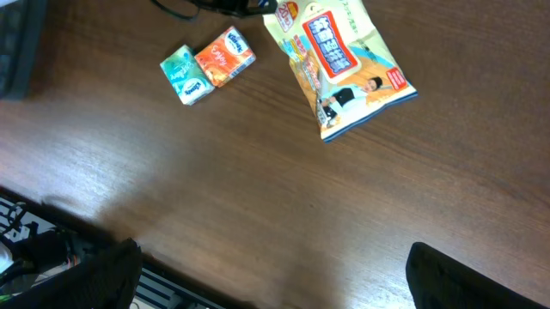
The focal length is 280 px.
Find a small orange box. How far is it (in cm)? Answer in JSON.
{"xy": [226, 56], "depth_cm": 40.5}
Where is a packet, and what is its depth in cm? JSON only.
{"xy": [346, 69], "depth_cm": 37.3}
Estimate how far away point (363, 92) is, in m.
0.37
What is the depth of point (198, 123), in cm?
44.9
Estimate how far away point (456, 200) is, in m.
0.38
